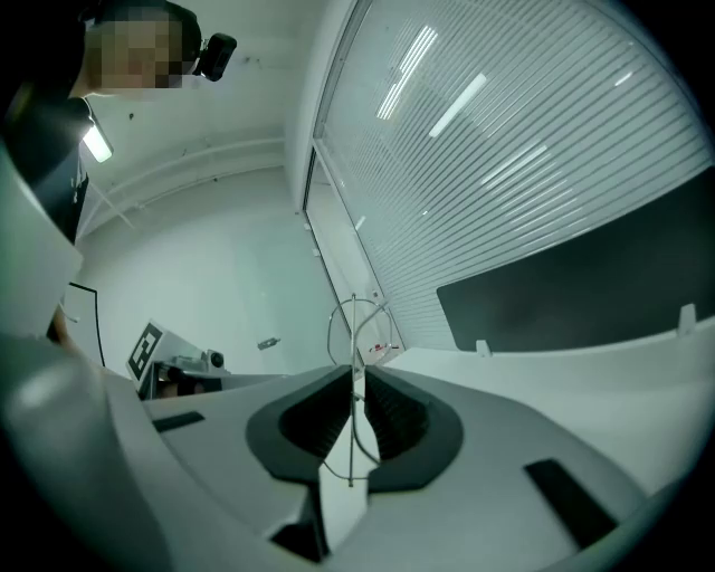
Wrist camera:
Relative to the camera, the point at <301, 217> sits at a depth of 1.784 m.
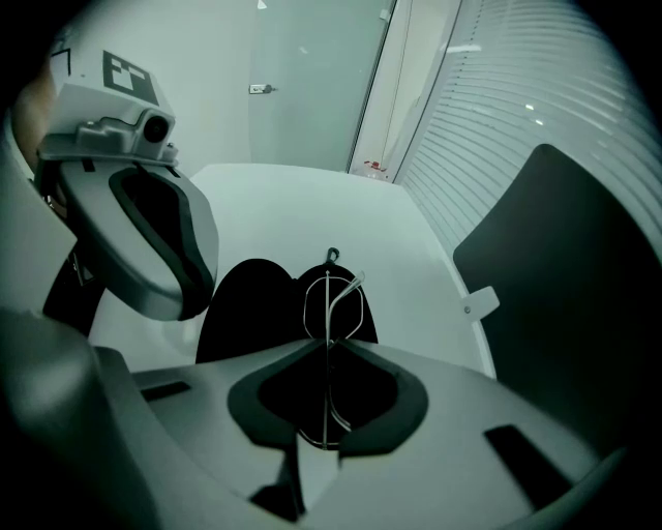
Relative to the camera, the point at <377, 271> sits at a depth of 0.212 m.
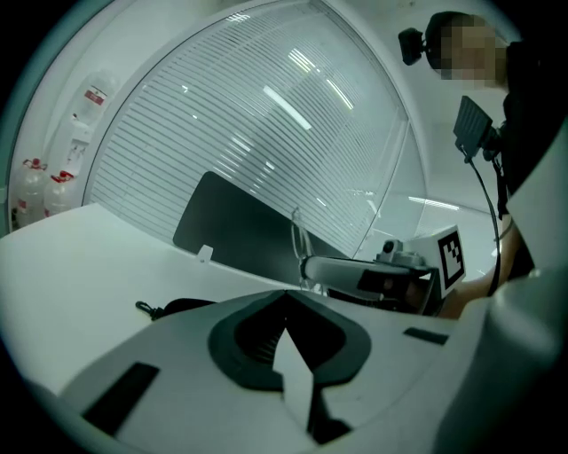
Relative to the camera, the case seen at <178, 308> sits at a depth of 0.158 m.
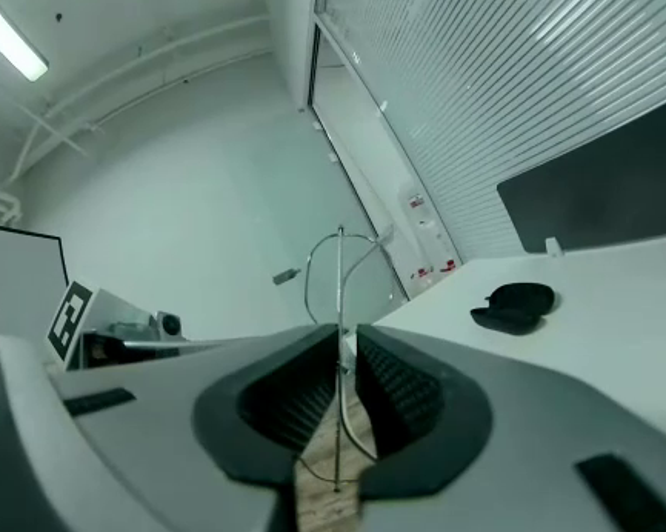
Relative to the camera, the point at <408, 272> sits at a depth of 1.948 m.
